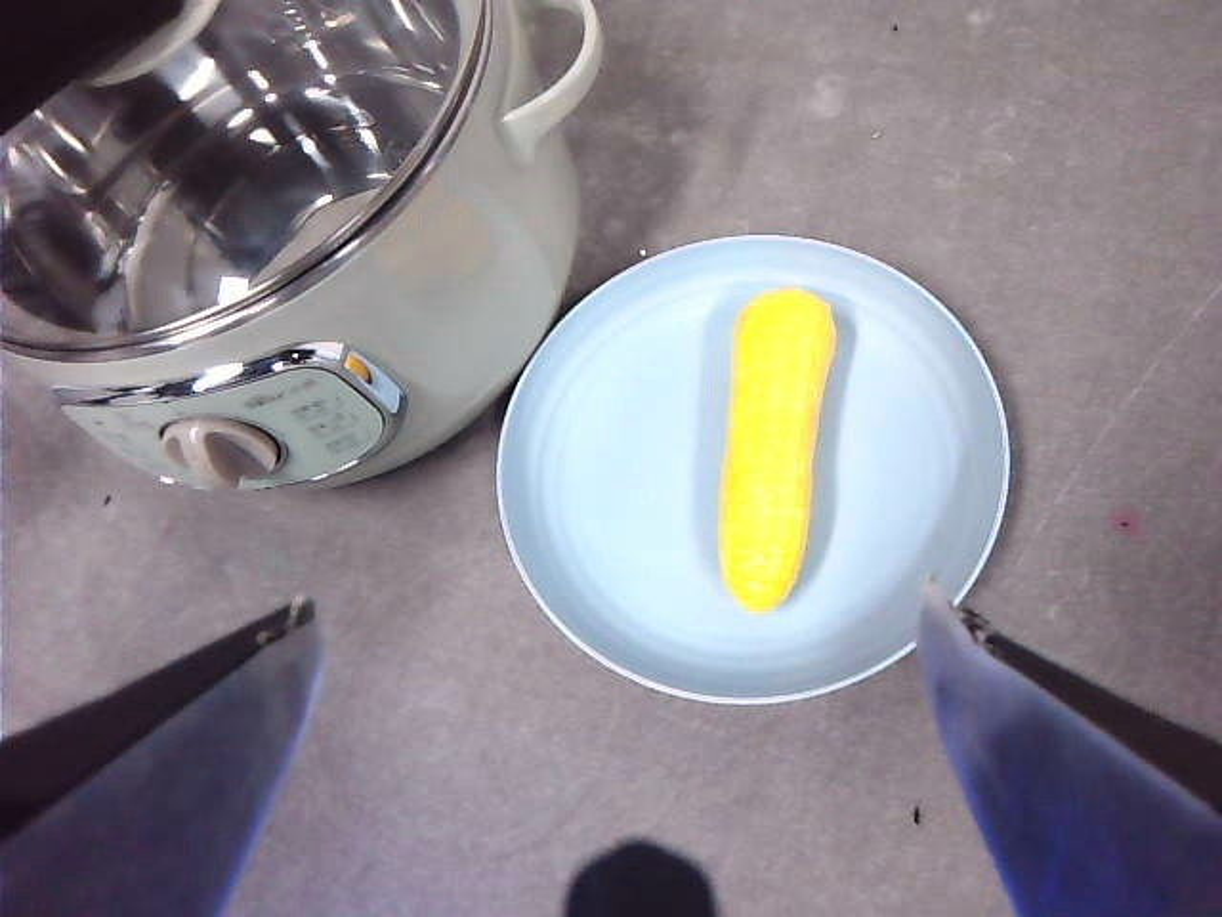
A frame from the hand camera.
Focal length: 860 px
How far away does the plate at [611, 480] sit from the point where this was shot? In cm, please. -> 36.9
How far away does the corn at [778, 446] sit from the point where this was shot? In cm, please. -> 32.3
Tell me how wide the corn at [778, 446] is. In cm, please. -> 3.4
What's your best estimate of how long the corn at [778, 446] is? In cm, please. -> 13.1
What's the 3D distance the plate at [611, 480] to the corn at [778, 446]? In cm, please. -> 8.0
